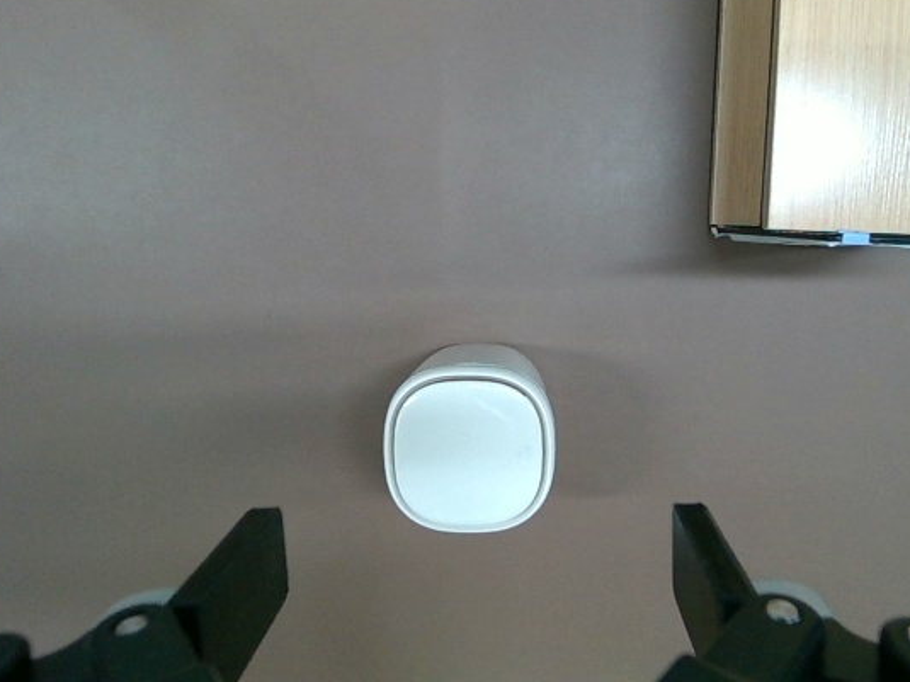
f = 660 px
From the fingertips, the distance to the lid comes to 37 cm.
